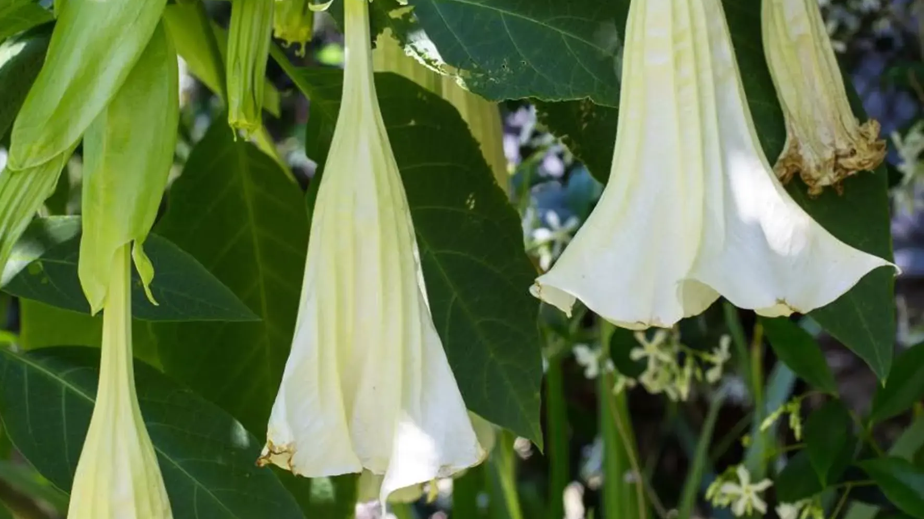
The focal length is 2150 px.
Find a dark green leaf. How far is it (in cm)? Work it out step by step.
Position in the image: (459, 247)
Edge pixels: (388, 76), (537, 437)
Apparent size = √((537 - 388)² + (437 - 76)²) = 391 px
True size ≈ 15.4 cm
Distance = focal length × true size / apparent size = 2150 × 15.4 / 391 = 84.7 cm
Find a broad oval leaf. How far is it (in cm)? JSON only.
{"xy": [189, 462], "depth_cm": 80.6}
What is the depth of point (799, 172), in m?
0.814
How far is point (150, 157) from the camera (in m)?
0.733
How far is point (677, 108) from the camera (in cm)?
71.9
